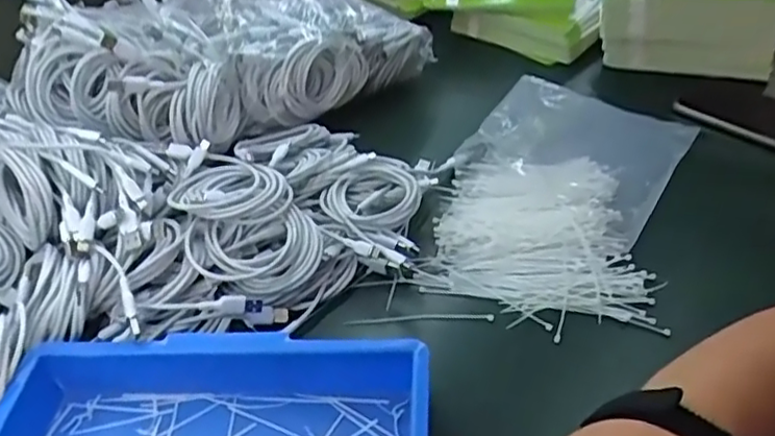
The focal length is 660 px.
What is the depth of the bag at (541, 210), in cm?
60.7
